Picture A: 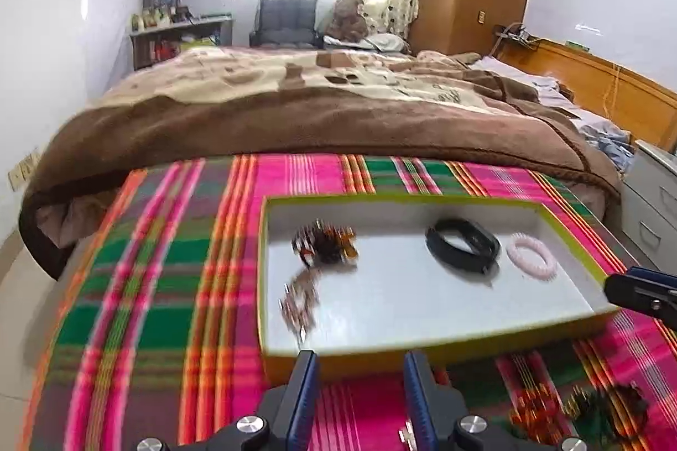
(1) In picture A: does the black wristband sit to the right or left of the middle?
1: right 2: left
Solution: 1
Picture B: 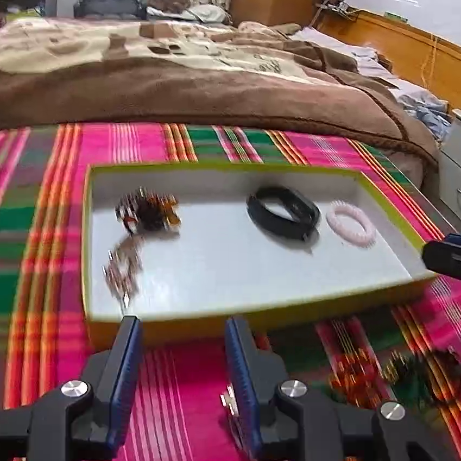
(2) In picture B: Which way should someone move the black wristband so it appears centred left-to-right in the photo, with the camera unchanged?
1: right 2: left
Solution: 2
